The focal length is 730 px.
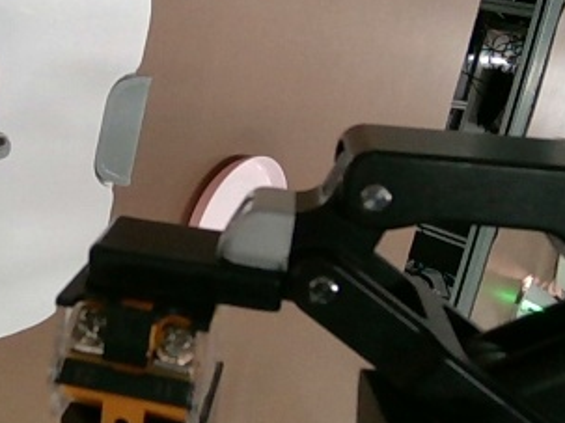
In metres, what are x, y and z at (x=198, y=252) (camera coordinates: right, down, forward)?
(-0.019, 0.009, 0.159)

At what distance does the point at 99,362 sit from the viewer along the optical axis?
152 millimetres

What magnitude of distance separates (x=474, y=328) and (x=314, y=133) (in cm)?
79.1

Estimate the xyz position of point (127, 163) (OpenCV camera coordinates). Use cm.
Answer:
(-9.0, -2.8, 41.0)

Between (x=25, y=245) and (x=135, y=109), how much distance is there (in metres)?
0.10

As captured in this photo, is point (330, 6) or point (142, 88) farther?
point (330, 6)

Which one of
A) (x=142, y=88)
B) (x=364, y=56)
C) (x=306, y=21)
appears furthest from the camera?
(x=364, y=56)

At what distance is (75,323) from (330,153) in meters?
0.87

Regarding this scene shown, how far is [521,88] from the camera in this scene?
1908 mm

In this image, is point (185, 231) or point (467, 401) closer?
point (467, 401)

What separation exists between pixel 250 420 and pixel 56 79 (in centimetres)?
80.8

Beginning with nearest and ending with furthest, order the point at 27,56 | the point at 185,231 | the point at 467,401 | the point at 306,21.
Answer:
1. the point at 467,401
2. the point at 185,231
3. the point at 27,56
4. the point at 306,21

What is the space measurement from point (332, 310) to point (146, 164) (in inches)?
21.66

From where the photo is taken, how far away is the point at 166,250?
6.22 inches

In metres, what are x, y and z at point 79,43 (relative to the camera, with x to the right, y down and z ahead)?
(-0.103, -0.085, 0.352)

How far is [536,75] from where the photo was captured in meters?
1.89

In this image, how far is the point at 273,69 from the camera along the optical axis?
818mm

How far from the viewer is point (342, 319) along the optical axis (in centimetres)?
15.0

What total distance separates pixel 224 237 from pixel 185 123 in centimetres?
56.4

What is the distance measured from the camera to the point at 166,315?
15.5 cm

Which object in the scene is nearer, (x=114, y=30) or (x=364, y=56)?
(x=114, y=30)

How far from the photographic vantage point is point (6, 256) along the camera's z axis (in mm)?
368

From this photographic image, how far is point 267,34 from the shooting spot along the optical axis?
783mm
